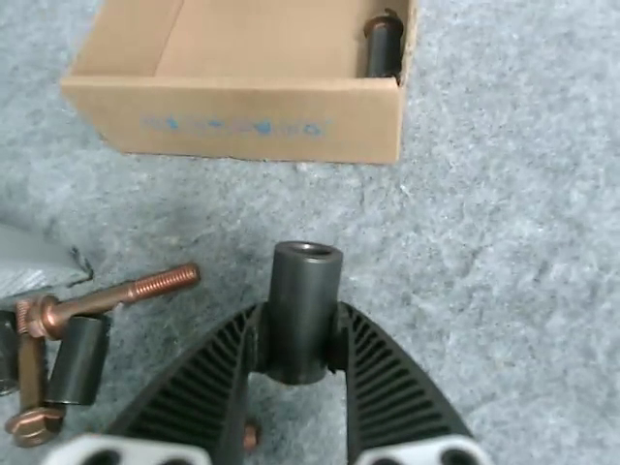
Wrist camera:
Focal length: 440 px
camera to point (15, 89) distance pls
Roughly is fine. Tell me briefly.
Along the camera's viewing axis, point (15, 89) is 0.28 metres out.
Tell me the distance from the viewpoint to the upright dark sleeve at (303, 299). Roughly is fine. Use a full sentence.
The camera sees the upright dark sleeve at (303, 299) at a depth of 0.12 metres.
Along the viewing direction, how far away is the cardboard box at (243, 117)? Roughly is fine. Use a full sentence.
The estimated depth of the cardboard box at (243, 117) from the camera is 0.19 metres.
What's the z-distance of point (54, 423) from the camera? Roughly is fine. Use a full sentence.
From the viewpoint of this photo, point (54, 423) is 0.17 metres away.
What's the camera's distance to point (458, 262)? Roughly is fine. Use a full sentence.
From where the picture was taken, point (458, 262) is about 0.18 metres away.
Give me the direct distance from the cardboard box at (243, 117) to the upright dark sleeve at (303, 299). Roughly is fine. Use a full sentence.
The estimated distance from the upright dark sleeve at (303, 299) to the cardboard box at (243, 117) is 0.11 metres.
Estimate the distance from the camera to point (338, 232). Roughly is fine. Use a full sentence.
From where the picture was taken, point (338, 232) is about 0.20 metres away.
